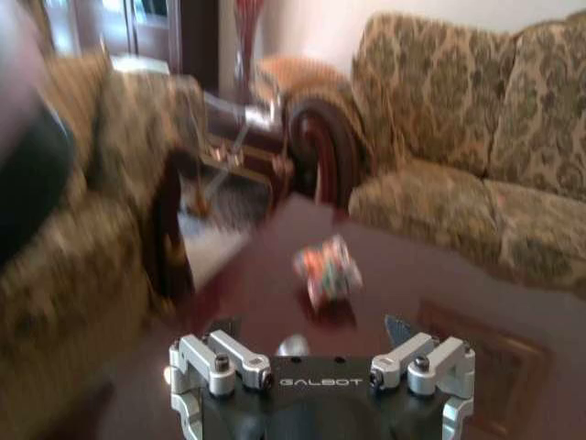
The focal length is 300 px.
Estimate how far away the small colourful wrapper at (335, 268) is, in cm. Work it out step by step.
Actual size ≈ 8.6 cm
Edges: (305, 283), (354, 259)
Size in the image = sqrt((354 - 305)^2 + (283 - 259)^2) = 55 px
Distance = focal length * actual size / size in the image = 300 * 8.6 / 55 = 46.9 cm
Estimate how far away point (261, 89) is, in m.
1.723
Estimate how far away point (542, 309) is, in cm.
54.5
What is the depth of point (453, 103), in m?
1.472
